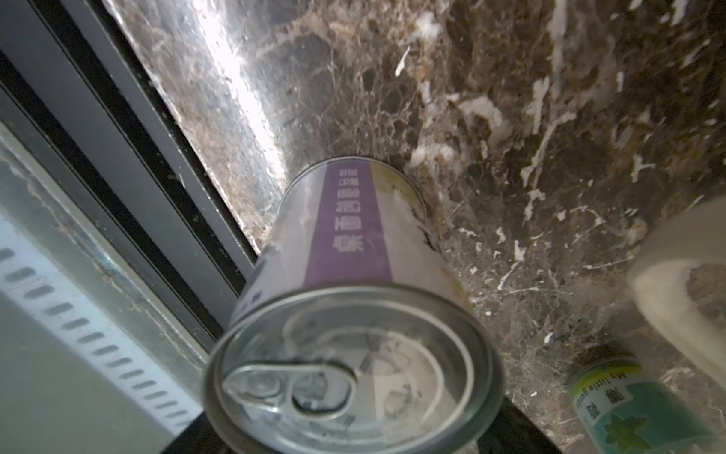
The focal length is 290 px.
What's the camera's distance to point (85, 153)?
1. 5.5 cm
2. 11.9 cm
2
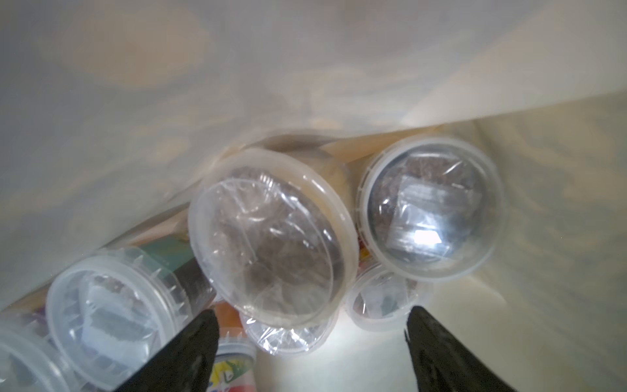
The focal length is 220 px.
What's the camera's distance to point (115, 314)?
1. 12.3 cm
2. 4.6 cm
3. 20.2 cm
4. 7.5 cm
1
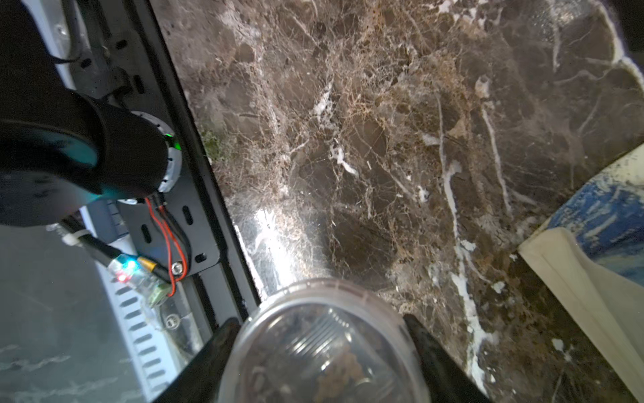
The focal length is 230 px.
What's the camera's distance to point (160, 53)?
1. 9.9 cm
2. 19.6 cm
2
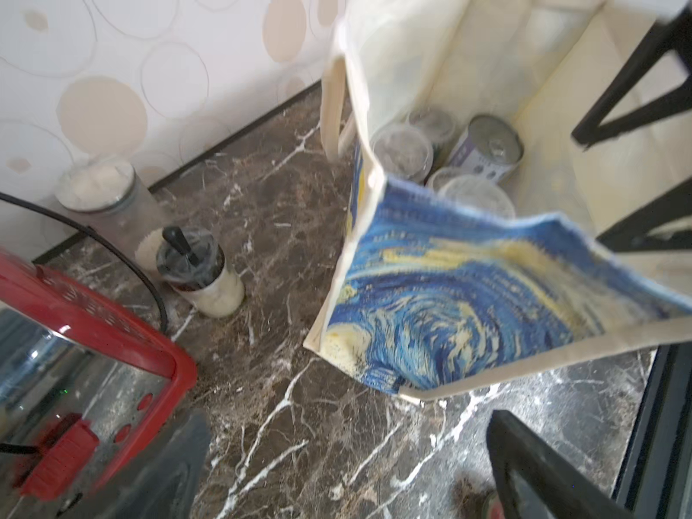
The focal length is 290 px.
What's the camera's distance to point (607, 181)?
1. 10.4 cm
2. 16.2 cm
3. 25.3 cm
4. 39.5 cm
3
